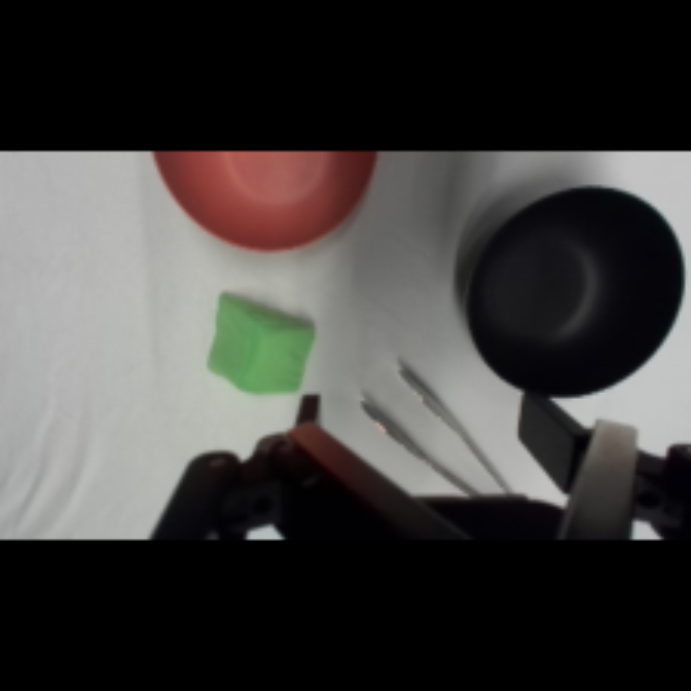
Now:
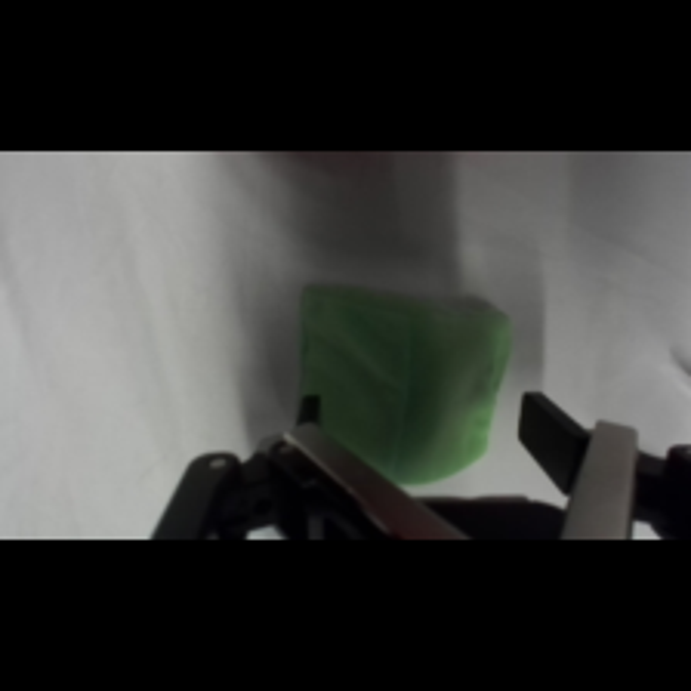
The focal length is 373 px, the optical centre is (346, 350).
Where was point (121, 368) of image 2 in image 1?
[128, 314]
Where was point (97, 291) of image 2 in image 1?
[123, 276]
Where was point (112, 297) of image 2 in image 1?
[130, 280]
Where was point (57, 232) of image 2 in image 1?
[109, 246]
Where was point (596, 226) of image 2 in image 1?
[362, 291]
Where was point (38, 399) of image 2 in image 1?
[84, 321]
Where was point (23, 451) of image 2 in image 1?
[71, 346]
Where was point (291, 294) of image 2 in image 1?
[215, 295]
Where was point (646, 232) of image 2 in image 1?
[386, 299]
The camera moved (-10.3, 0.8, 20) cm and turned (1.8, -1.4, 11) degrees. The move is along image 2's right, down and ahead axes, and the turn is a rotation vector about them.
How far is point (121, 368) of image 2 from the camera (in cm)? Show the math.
Match in image 1: (128, 314)
Lens distortion: small
With the camera's turn undone = (128, 314) rotated by (-1.8, 1.4, -11) degrees = (138, 367)
Shift in x = 138 - 121 = 17 px
Pixels from centre = 138 - 346 = -208 px
Depth = (focal length * move right - pixels from centre * move ahead) / shift = (373 * (-10.3) - (-208) * 20) / 17 = (-3841.9 - (-4160)) / 17 = 318.1 / 17 = 18.7 cm
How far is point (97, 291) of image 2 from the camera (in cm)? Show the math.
Match in image 1: (123, 276)
Lens distortion: small
With the camera's turn undone = (123, 276) rotated by (-1.8, 1.4, -11) degrees = (127, 331)
Shift in y = 331 - 291 = 40 px
Pixels from centre = 331 - 350 = -19 px
Depth = (focal length * move down - pixels from centre * move ahead) / shift = (373 * 0.8 - (-19) * 20) / 40 = (298.4 - (-380)) / 40 = 678.4 / 40 = 17.0 cm
